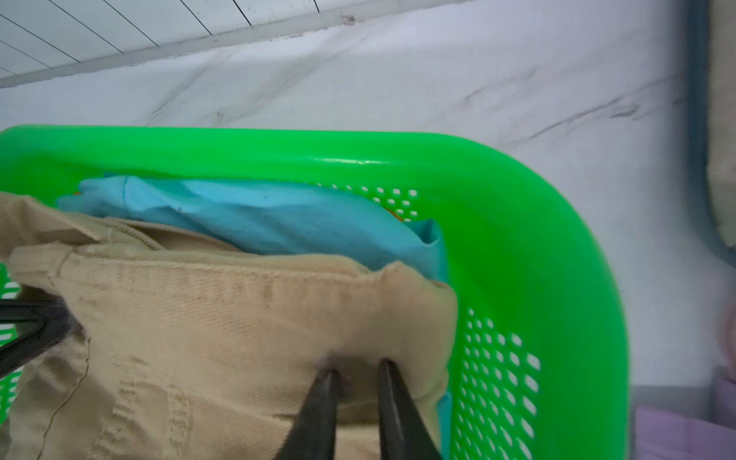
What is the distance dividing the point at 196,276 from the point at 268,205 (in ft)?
0.131

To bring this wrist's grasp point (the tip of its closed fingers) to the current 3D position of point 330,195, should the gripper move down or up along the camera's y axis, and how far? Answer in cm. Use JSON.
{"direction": "up", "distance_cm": 6.5}

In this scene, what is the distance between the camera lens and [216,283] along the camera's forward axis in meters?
0.096

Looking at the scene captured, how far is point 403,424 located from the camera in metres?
0.066

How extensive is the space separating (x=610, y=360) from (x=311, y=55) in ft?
0.852

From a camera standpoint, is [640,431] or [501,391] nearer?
[501,391]

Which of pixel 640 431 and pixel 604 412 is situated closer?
pixel 604 412

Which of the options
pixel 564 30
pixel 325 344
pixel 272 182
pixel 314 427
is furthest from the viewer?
pixel 564 30

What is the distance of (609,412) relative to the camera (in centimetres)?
7.1

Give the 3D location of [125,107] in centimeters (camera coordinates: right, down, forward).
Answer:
(-25.4, -12.3, 27.7)

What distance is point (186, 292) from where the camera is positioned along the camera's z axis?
0.100 metres

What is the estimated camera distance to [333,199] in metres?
0.113

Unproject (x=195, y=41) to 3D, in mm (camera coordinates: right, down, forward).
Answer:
(-173, -183, 268)

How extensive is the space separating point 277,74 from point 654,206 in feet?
0.938

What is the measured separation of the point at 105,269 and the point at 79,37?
0.349 m

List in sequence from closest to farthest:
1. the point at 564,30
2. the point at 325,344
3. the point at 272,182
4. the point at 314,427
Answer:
the point at 314,427 → the point at 325,344 → the point at 272,182 → the point at 564,30

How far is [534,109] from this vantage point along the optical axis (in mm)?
174

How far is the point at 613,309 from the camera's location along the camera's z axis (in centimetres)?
7.2

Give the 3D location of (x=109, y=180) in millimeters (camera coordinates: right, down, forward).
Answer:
(-140, -25, 142)

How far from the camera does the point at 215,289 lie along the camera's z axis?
97mm

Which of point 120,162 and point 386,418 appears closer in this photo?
point 386,418

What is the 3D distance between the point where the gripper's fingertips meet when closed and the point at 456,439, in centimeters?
8.8

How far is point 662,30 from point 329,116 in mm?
222

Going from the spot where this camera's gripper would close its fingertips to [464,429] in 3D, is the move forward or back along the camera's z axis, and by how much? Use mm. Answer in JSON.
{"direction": "forward", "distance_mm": 38}

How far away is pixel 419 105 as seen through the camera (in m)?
0.194

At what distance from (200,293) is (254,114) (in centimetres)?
18.2

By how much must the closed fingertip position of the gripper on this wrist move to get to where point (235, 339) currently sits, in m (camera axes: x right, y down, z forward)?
(-0.048, -0.012, 0.003)
